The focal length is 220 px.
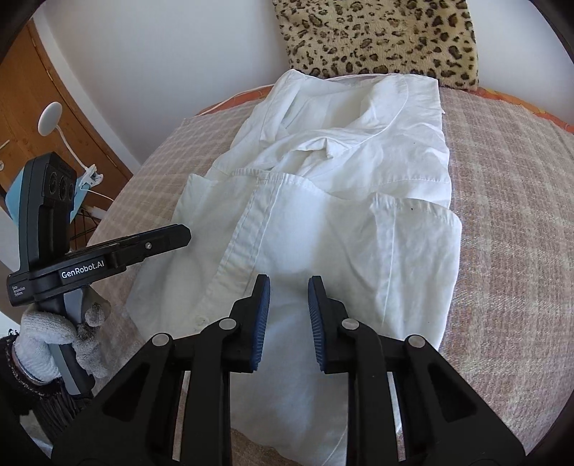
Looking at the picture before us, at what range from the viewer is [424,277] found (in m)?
0.094

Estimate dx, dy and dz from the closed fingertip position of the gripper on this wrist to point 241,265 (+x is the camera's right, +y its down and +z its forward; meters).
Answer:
(-0.029, -0.013, 0.003)

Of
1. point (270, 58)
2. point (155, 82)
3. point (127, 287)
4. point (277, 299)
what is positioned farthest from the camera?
point (155, 82)

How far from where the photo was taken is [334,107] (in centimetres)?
22.3

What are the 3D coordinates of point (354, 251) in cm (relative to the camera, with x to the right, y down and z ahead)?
(3.7, 1.3, 11.9)

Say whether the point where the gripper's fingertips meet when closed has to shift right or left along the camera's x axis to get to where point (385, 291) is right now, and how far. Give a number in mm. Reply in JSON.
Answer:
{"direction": "right", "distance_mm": 47}

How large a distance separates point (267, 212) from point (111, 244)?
0.111 metres

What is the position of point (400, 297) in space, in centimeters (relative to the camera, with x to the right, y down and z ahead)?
(5.5, 3.5, 9.6)

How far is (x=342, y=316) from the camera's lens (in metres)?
0.086

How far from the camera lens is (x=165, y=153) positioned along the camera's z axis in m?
0.428

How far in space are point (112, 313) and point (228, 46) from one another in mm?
638

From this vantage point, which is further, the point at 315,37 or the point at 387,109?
the point at 315,37

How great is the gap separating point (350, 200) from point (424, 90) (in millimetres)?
197

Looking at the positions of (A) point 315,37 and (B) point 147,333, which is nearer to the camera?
(B) point 147,333

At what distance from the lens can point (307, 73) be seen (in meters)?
0.359

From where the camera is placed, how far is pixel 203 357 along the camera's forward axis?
5.9 cm

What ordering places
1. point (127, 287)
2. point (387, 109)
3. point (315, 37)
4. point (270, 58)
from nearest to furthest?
point (387, 109)
point (127, 287)
point (315, 37)
point (270, 58)

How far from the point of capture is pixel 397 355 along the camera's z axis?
6.2 cm

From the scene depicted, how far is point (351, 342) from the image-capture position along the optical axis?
0.070m

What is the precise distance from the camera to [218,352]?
0.063m

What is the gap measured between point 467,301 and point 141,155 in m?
1.756

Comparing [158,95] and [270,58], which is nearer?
[270,58]

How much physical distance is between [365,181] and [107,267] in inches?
7.16

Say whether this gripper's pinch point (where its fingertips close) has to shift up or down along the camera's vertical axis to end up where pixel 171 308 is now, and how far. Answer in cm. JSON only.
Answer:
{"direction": "down", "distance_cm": 2.8}

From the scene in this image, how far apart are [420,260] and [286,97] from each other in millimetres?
244

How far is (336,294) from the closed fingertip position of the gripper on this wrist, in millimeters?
29

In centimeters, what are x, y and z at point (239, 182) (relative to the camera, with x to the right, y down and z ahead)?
(-3.6, -3.3, 16.2)
